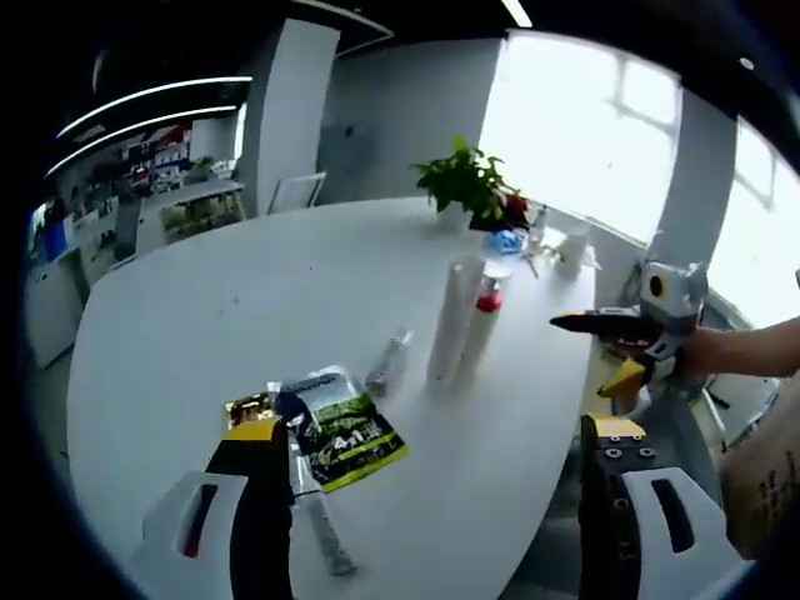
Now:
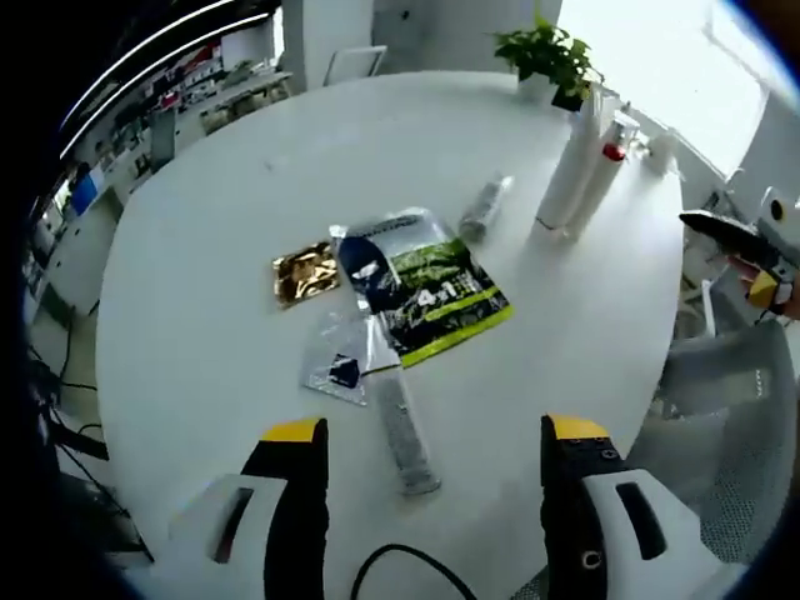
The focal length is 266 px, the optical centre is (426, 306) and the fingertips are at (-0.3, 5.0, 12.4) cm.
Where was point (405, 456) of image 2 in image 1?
[329, 549]
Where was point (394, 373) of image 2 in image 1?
[318, 495]
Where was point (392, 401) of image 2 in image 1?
[318, 515]
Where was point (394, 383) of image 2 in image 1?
[318, 502]
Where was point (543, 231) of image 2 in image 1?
[434, 381]
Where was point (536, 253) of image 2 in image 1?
[431, 398]
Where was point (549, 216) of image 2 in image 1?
[437, 370]
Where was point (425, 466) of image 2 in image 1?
[344, 555]
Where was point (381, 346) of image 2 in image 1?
[308, 477]
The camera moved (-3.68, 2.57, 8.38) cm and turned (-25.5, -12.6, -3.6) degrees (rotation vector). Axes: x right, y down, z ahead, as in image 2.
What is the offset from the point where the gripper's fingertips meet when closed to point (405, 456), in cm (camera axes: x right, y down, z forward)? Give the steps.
Same point in image 1: (329, 549)
Lens distortion: too large to triangulate
Estimated depth ≈ 13.5 cm
Right of the camera ≈ -1.2 cm
Down from the camera ≈ 8.6 cm
From the fingertips = (right, down, depth) - fingertips = (-1.2, 8.6, 13.5) - (-0.3, 5.0, 12.4) = (-0.9, 3.6, 1.1) cm
If I closed now, would that point be between the fingertips? no
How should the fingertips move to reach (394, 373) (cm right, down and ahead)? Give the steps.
Same point in image 1: (318, 495)
Lens distortion: too large to triangulate
Estimated depth ≈ 15.9 cm
Right of the camera = (x - centre x) · depth / focal length = (394 - 426) · 15.9 / 266 = -1.9 cm
Down from the camera = (y - centre y) · depth / focal length = (373 - 306) · 15.9 / 266 = 4.0 cm
From the fingertips = (right, down, depth) - fingertips = (-1.9, 4.0, 15.9) - (-0.3, 5.0, 12.4) = (-1.6, -1.0, 3.5) cm
If I closed now, would that point be between the fingertips? no
